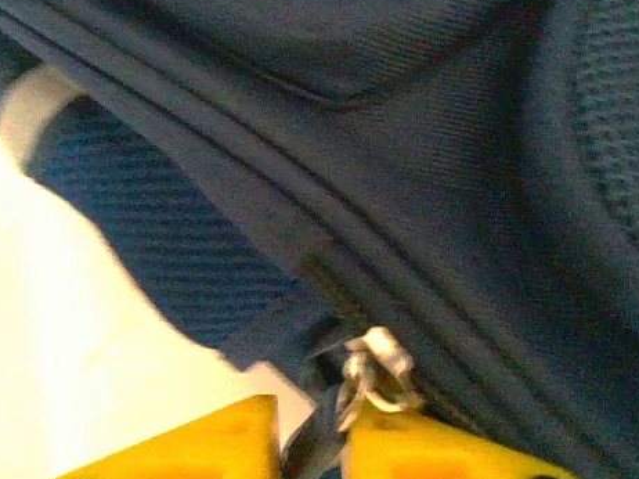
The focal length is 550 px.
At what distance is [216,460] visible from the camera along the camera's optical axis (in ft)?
0.234

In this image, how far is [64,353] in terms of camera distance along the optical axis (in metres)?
0.178

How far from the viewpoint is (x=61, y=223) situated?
179 millimetres

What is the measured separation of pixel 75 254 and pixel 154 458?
12.6 cm

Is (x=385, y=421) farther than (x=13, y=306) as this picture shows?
No

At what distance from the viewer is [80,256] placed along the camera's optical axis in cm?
17.9

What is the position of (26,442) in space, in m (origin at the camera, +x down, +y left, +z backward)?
(0.067, 0.097, -0.177)

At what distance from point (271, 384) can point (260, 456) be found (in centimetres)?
10.8

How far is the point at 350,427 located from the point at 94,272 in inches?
4.99

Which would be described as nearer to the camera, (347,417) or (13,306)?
(347,417)

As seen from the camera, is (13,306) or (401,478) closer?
(401,478)

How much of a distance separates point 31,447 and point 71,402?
2.0 centimetres

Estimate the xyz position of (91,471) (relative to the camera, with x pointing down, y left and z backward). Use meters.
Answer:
(0.029, 0.028, -0.068)

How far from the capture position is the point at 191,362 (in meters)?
0.178

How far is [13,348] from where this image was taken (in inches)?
7.00

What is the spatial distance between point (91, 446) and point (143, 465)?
12.6cm

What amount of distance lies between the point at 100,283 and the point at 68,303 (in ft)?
0.042

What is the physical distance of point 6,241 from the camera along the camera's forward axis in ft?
0.586

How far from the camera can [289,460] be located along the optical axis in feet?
0.298

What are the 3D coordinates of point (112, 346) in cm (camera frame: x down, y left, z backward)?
(3.5, 6.8, -17.8)

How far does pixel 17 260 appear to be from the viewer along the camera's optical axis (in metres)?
0.179
